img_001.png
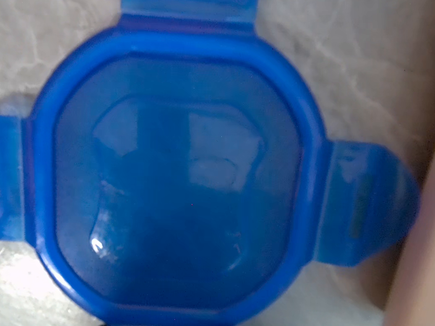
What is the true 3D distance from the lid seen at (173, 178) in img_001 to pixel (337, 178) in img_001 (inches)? 1.8 in
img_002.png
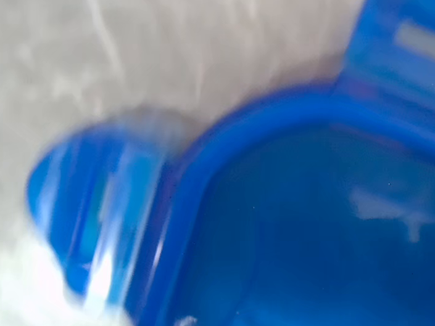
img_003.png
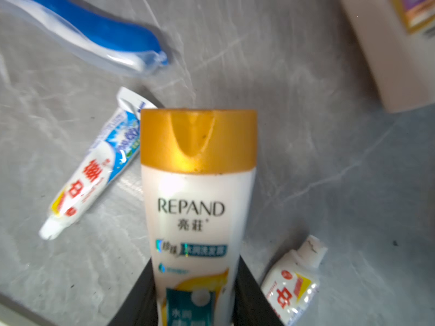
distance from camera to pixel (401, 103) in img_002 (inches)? 3.0 in
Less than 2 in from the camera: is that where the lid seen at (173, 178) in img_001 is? no
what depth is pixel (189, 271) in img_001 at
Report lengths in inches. 3.4 in
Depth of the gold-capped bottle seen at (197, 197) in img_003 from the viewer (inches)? 2.3 in
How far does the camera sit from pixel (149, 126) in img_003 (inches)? 2.3 in
